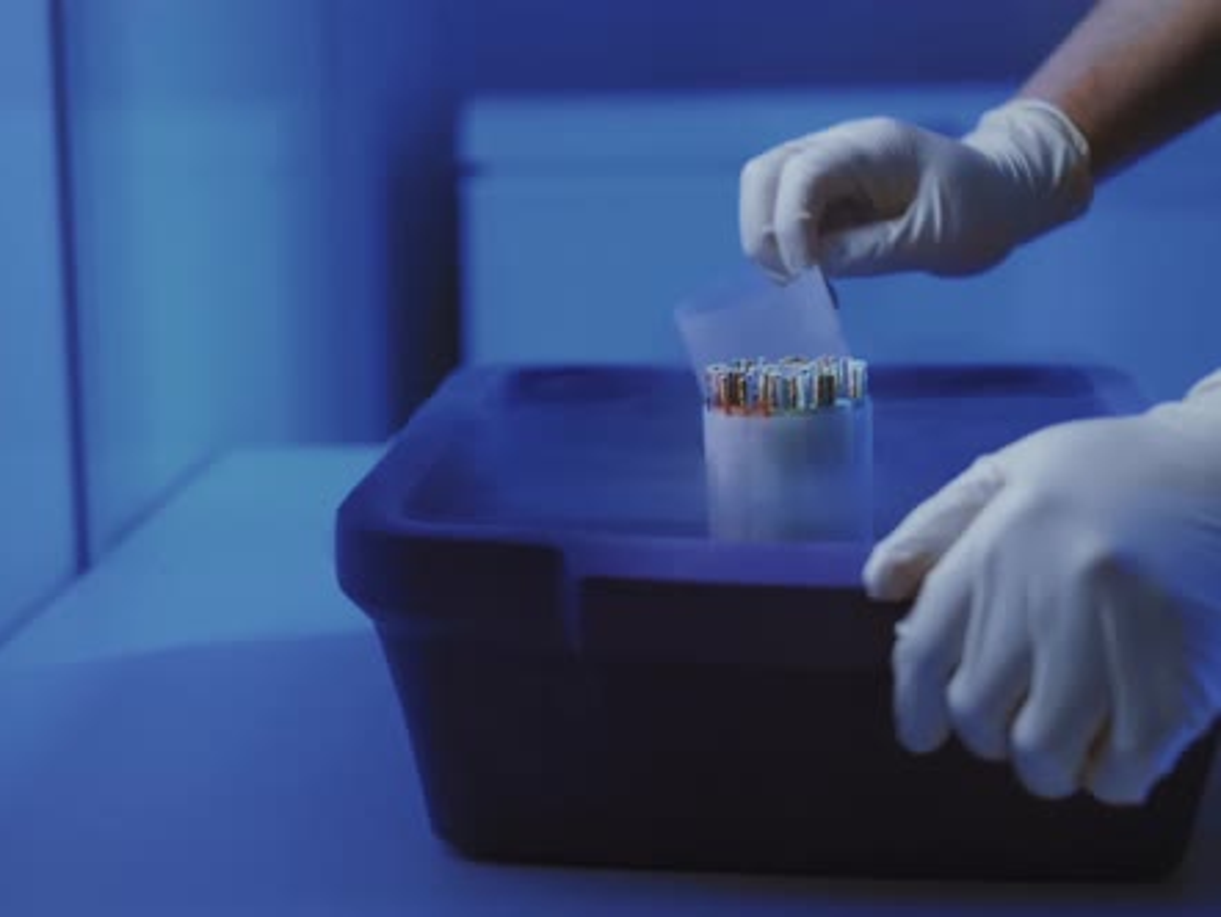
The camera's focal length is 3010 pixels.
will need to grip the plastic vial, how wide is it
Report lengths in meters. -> 0.07 metres.
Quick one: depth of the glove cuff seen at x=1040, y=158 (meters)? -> 1.47 metres.
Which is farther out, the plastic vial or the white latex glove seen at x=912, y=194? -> The white latex glove.
